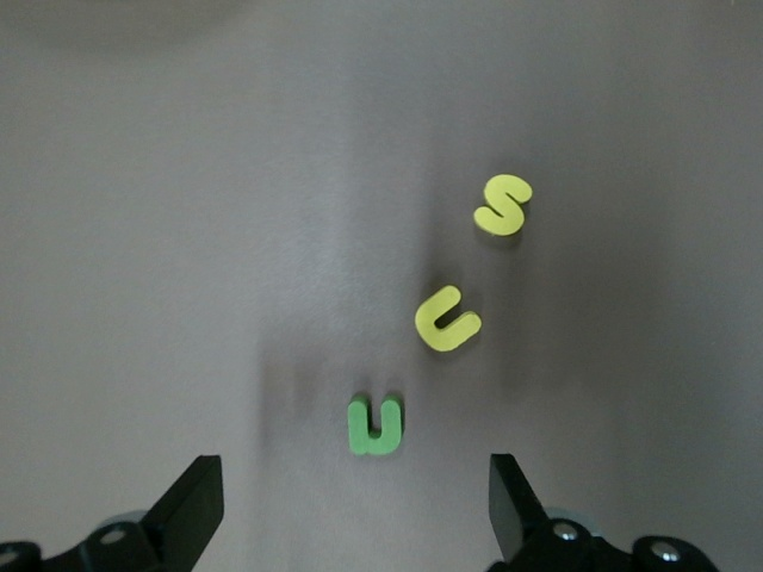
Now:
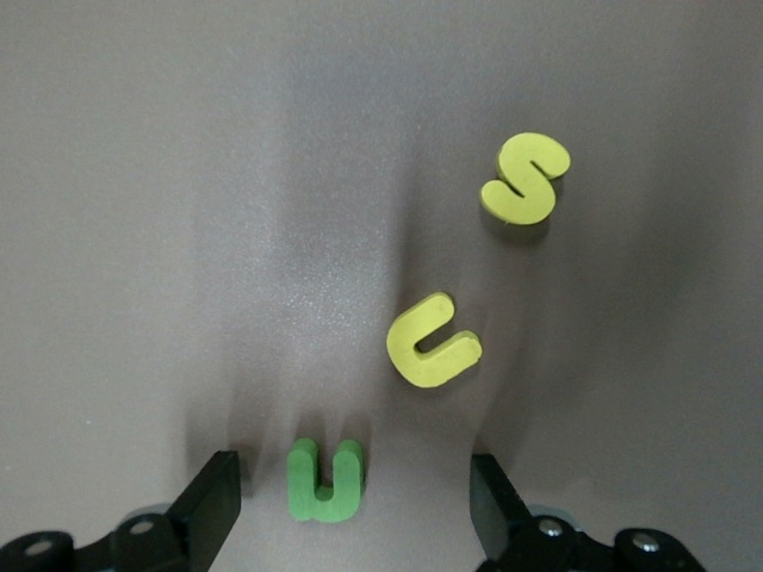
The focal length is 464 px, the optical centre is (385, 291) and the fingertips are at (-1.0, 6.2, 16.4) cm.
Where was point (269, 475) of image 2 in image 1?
[334, 421]
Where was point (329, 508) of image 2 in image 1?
[379, 444]
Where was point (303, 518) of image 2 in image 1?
[360, 452]
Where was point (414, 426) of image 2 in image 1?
[437, 380]
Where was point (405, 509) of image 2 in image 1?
[435, 444]
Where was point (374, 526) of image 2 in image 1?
[412, 457]
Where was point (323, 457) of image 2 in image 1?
[372, 407]
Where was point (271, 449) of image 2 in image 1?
[335, 401]
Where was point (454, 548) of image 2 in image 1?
[471, 473]
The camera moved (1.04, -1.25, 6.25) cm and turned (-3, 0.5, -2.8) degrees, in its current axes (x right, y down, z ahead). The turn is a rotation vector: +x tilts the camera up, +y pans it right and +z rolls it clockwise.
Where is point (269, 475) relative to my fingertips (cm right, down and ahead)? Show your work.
In image 1: (334, 421)
Lens distortion: small
Corrected for the turn = (334, 421) rotated by (3, -0.5, 2.8) degrees = (325, 393)
Parallax in y = 393 - 475 = -82 px
Pixels from centre = 393 - 291 = 102 px
Depth = (focal length * move down - pixels from centre * move ahead) / parallax = (464 * (-1.25) - 102 * 6.25) / (-82) = (-580 - 637.5) / (-82) = -1217.5 / (-82) = 14.8 cm
Right of the camera = (x - centre x) * depth / focal length = (269 - 385) * 14.8 / 464 = -3.7 cm
Down from the camera = (y - centre y) * depth / focal length = (475 - 291) * 14.8 / 464 = 5.9 cm
Offset = (right, down, depth) - fingertips = (-3.7, 5.9, 14.8) - (-1.0, 6.2, 16.4) = (-2.7, -0.3, -1.6) cm
Between the fingers? maybe
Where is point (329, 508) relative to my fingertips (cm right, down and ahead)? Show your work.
In image 1: (379, 444)
Lens distortion: small
Corrected for the turn = (379, 444) rotated by (3, -0.5, 2.8) degrees = (368, 417)
Parallax in y = 417 - 508 = -91 px
Pixels from centre = 417 - 291 = 126 px
Depth = (focal length * move down - pixels from centre * move ahead) / parallax = (464 * (-1.25) - 126 * 6.25) / (-91) = (-580 - 787.5) / (-91) = -1367.5 / (-91) = 15.0 cm
Right of the camera = (x - centre x) * depth / focal length = (329 - 385) * 15.0 / 464 = -1.8 cm
Down from the camera = (y - centre y) * depth / focal length = (508 - 291) * 15.0 / 464 = 7.0 cm
Offset = (right, down, depth) - fingertips = (-1.8, 7.0, 15.0) - (-1.0, 6.2, 16.4) = (-0.8, 0.8, -1.4) cm
Between the fingers? yes
